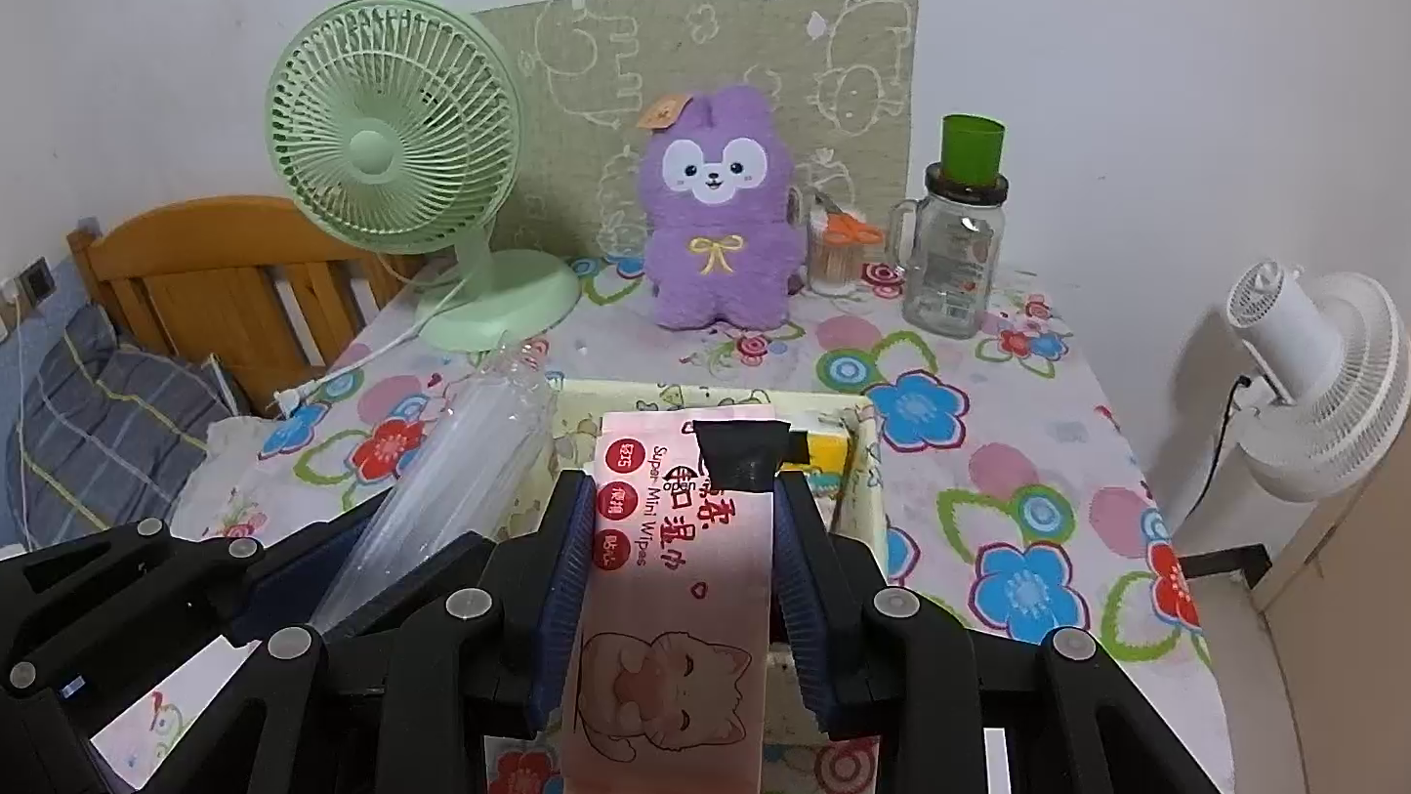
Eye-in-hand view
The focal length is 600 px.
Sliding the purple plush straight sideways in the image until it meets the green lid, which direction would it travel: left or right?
right
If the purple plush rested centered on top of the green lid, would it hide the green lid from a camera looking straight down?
yes
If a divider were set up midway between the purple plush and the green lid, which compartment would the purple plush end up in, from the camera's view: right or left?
left
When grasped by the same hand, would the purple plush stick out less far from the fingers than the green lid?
no
